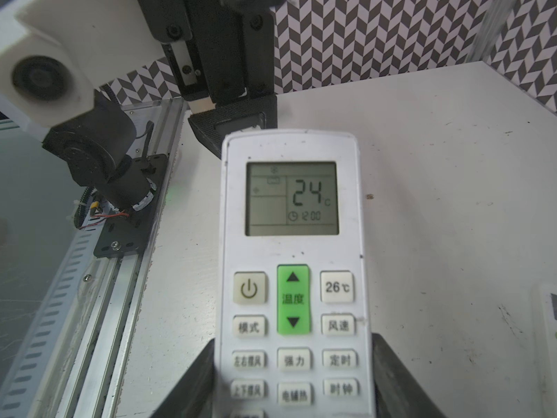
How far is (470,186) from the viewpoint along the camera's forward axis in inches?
13.25

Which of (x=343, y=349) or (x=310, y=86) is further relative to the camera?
(x=310, y=86)

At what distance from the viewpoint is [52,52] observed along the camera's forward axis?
12.5cm

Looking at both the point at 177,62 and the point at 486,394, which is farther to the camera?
the point at 486,394

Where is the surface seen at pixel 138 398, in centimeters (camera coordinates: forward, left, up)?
(23.1, 14.1, -17.9)

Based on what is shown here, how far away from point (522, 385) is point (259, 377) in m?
0.28

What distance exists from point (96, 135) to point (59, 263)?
0.19 metres

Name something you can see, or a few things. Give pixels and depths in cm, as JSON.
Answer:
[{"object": "white remote control", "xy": [292, 272], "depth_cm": 8.2}]

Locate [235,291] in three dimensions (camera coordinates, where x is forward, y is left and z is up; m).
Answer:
(0.081, 0.015, -0.028)

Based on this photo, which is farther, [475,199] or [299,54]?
[299,54]

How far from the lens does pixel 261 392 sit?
7.4 cm

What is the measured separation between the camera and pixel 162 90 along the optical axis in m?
0.60

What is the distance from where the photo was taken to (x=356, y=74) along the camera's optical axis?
61.0cm

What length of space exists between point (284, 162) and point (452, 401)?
25.8 cm

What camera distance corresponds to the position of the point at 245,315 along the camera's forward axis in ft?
0.26

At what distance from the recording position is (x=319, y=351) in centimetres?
7.6

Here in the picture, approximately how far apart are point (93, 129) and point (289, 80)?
460 millimetres

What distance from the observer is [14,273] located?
342mm
